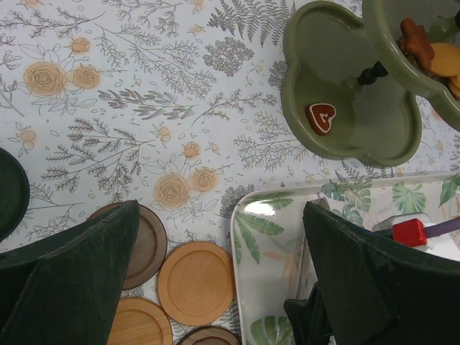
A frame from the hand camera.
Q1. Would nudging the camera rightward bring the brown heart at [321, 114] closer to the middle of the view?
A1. yes

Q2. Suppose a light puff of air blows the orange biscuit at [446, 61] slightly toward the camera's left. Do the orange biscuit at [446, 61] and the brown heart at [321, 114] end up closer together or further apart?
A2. closer together

